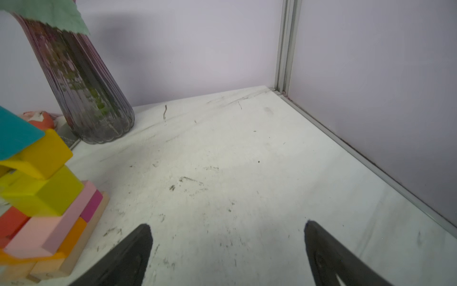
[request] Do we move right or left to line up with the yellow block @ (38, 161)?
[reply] Left.
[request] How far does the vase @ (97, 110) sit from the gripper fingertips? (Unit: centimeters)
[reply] 29 cm.
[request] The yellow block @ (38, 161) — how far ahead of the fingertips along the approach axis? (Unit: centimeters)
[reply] 4 cm.
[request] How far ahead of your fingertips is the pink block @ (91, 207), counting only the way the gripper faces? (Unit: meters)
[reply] 0.06 m.
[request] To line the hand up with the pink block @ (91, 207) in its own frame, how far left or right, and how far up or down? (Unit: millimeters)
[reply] Left by 138 mm, then down by 48 mm.
